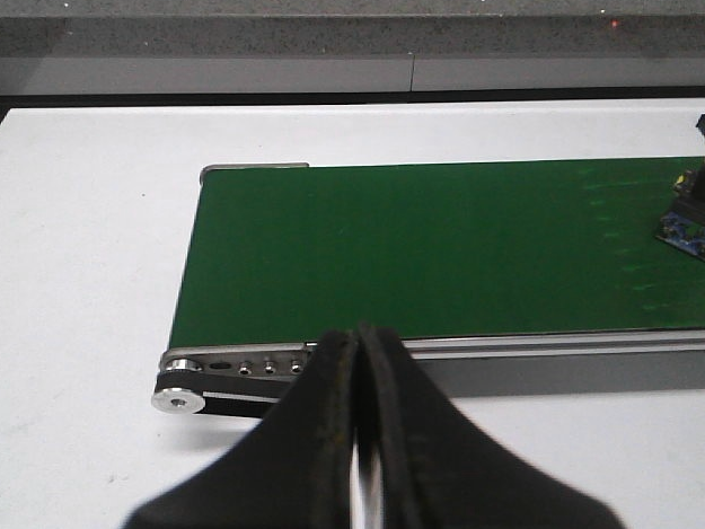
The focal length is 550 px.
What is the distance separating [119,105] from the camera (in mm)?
568

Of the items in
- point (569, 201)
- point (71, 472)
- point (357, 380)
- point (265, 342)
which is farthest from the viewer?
point (569, 201)

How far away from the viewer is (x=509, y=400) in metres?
0.365

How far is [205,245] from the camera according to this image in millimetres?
360

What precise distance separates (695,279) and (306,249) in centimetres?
23.9

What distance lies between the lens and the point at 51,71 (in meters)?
0.541

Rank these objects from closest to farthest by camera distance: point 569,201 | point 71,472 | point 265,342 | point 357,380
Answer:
point 357,380 < point 265,342 < point 71,472 < point 569,201

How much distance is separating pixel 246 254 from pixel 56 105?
35.2 cm

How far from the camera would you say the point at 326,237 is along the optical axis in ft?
1.197

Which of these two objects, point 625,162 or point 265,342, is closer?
point 265,342

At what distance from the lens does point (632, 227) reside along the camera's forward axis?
36.9 cm

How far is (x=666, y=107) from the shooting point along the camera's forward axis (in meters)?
0.571

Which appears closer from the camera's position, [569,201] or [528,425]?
[528,425]

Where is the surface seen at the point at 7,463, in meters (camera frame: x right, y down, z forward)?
(-0.204, 0.117, 0.337)

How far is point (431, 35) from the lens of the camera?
0.518m

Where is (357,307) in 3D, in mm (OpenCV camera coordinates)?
(3, 25, 329)

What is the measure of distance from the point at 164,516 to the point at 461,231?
0.331 m

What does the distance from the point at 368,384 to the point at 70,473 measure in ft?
1.007

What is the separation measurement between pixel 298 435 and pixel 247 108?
21.11 inches

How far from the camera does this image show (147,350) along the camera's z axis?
15.28 inches

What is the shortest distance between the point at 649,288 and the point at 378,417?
1.006 feet

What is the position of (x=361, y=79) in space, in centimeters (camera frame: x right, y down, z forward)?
(0.9, -18.8, 55.8)

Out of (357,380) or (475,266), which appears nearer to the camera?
(357,380)
